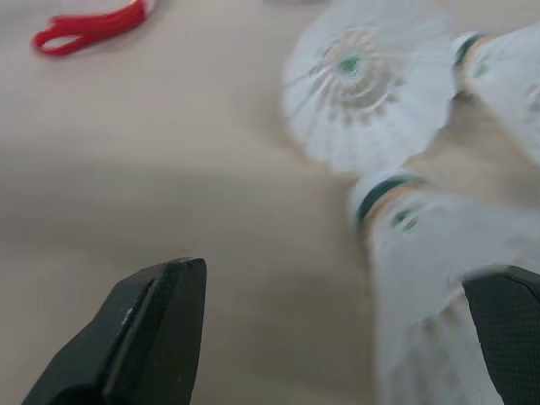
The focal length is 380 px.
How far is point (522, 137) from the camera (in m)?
0.149
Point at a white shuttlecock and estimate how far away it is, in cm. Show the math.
Position in the image: (370, 83)
Endpoints: (284, 86), (454, 86)
Span in the image = 454 − 284 = 170 px
True span ≈ 6.6 cm
Distance = focal length × true span / span in the image = 380 × 6.6 / 170 = 14.8 cm
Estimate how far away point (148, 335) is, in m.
0.062
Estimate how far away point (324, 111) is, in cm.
15.4
